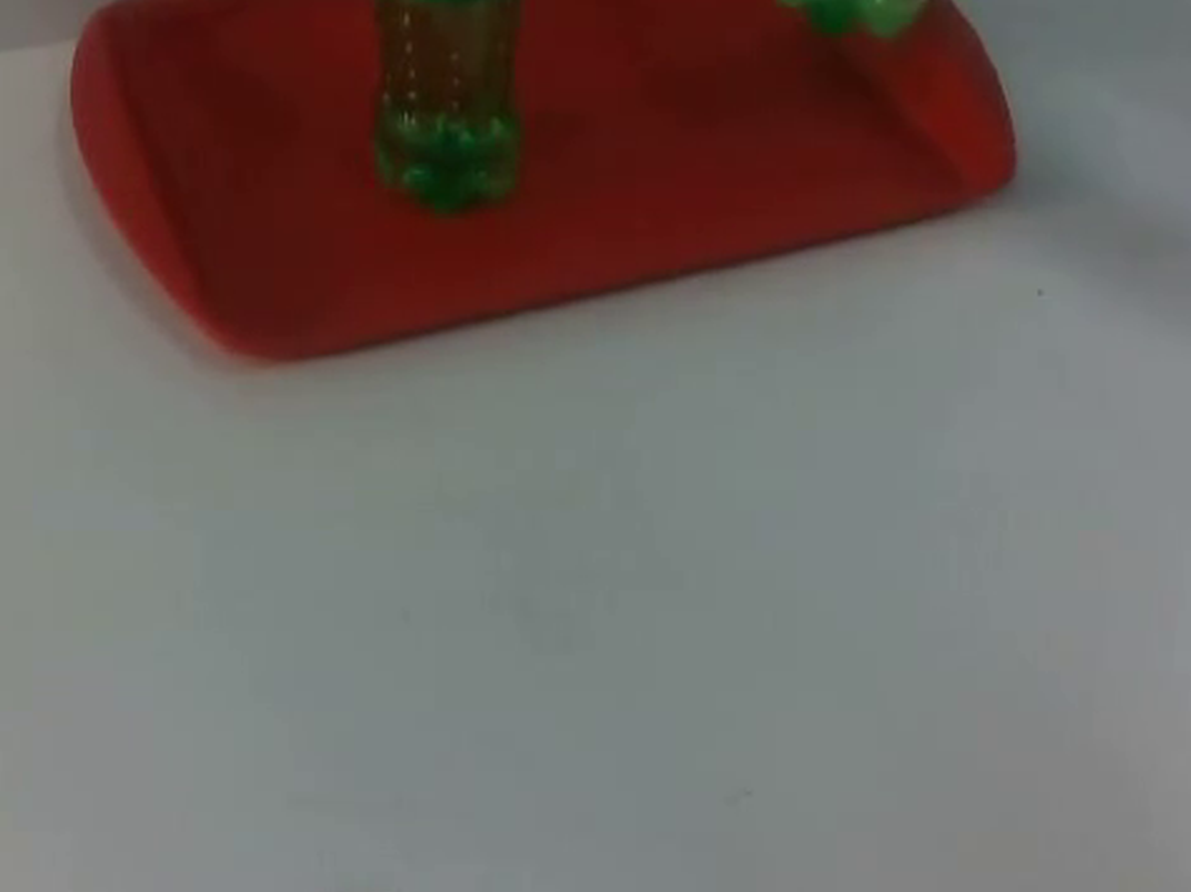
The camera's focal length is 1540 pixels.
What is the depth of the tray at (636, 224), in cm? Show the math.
Real span ≈ 38.5 cm
Opposite edges: (102, 198), (980, 43)
Span in pixels = √((980 − 102)² + (198 − 43)²) = 892 px
Distance from the camera = focal length × real span ÷ span in pixels = 1540 × 38.5 ÷ 892 = 66.5 cm
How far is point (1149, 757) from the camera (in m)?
0.474
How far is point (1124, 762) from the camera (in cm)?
47.3
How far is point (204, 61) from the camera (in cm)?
69.9
